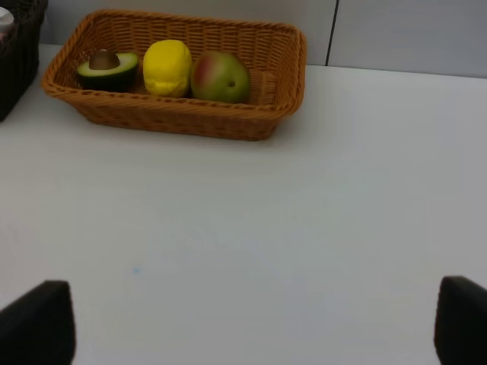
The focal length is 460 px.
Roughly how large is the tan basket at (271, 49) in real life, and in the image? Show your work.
Physical span ≈ 29.6 cm
Opposite edges: (50, 63), (303, 85)
Span in pixels = √((303 − 50)² + (85 − 63)²) = 254 px
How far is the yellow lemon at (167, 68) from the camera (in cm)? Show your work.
Physical span ≈ 5.6 cm
Opposite edges: (143, 68), (190, 68)
Span in pixels = 190 − 143 = 47 px
Distance = focal length × physical span / span in pixels = 460 × 5.6 / 47 = 54.8 cm
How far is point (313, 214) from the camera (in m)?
0.486
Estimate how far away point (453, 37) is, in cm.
62.0
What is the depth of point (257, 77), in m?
0.634
